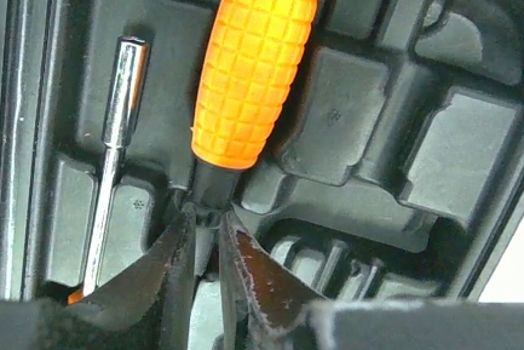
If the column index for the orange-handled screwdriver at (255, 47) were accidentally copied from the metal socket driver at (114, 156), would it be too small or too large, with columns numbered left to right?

too small

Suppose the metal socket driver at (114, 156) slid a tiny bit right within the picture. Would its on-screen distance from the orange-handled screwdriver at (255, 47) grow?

no

